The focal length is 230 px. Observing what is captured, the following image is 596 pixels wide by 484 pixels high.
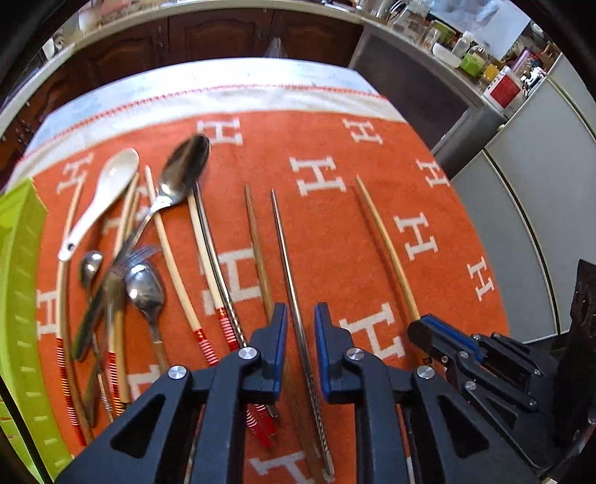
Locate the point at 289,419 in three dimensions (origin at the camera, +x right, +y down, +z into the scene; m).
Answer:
(-0.005, 0.108, 0.120)

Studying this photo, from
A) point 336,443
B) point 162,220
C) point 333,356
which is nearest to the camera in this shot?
point 333,356

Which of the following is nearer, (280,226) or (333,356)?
(333,356)

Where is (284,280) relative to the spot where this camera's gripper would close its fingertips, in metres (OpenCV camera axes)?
(-0.008, -0.016, 0.027)

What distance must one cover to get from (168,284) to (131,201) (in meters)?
0.081

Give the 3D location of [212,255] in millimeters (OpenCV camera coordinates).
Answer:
(-57, 1, 148)

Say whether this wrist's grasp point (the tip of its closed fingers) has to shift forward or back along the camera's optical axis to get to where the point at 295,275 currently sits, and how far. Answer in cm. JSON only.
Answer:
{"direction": "forward", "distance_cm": 3.0}

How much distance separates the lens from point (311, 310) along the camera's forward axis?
0.501 feet

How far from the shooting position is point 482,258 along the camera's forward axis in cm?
21.8

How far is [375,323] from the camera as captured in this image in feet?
0.521

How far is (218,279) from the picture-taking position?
0.470ft

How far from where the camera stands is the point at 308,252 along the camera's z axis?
0.556ft

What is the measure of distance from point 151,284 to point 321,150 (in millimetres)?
194

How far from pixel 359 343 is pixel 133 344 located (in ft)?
0.514

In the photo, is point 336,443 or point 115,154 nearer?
point 336,443

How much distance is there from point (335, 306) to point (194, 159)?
15.3 centimetres

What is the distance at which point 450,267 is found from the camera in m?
0.198

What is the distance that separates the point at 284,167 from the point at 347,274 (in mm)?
108

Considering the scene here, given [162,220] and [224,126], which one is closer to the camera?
[162,220]

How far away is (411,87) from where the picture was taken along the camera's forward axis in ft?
1.715

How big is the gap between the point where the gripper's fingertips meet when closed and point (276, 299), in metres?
0.025

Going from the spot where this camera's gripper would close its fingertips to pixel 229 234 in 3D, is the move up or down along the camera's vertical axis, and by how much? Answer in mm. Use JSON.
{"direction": "up", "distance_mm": 48}

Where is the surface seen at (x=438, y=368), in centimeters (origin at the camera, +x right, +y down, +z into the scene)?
(12.0, 9.7, 15.0)

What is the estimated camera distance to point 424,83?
0.473 m

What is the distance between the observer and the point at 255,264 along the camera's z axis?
15.7 centimetres

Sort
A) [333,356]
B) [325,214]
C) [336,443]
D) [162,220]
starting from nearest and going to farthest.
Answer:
[333,356]
[336,443]
[162,220]
[325,214]

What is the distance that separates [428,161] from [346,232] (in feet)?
0.656
